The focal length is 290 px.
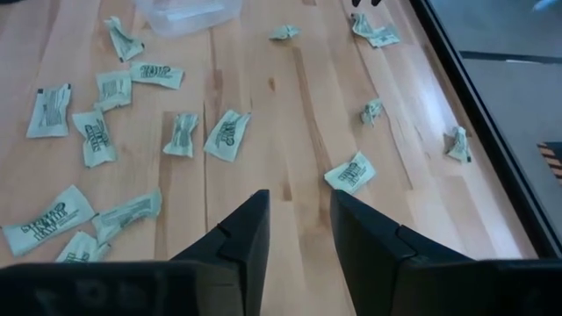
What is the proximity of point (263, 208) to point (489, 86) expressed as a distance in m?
2.304

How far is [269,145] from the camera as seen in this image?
0.318 meters

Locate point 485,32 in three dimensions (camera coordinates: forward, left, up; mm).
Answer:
(2195, -1600, 962)

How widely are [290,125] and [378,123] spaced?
117 millimetres

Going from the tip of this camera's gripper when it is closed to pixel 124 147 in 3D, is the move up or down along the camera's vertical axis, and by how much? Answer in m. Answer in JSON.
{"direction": "up", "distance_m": 0.028}

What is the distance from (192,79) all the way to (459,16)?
2.643 meters

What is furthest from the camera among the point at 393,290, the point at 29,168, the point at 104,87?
the point at 104,87

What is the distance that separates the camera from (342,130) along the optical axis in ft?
1.136

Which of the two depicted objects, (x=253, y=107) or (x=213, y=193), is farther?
(x=253, y=107)

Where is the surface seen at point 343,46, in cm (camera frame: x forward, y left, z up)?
(41.9, -9.5, 16.3)

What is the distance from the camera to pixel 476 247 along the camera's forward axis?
30.6cm

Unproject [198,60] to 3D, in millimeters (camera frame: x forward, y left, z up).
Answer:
(355, 102, 120)

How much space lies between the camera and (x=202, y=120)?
0.316 metres

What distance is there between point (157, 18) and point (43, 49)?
0.134m

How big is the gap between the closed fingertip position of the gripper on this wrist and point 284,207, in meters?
0.182

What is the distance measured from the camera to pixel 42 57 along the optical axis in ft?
1.035

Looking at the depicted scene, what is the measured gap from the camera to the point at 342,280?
0.870 ft

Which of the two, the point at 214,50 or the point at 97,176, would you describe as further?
the point at 214,50

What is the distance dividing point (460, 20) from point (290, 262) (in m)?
2.671

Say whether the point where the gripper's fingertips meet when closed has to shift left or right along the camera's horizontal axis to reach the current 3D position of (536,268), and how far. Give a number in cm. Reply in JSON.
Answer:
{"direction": "right", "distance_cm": 2.2}

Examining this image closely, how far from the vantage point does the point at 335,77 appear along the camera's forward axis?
1.264ft

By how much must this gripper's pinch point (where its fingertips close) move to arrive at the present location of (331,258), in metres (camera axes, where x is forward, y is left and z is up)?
(0.164, -0.039, -0.079)

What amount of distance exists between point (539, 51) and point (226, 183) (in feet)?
9.701

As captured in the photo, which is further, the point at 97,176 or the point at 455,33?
the point at 455,33

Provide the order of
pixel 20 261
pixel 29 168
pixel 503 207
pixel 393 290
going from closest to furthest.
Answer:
1. pixel 393 290
2. pixel 20 261
3. pixel 29 168
4. pixel 503 207

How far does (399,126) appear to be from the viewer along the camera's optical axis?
0.366m

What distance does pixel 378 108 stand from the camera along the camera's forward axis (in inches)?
14.50
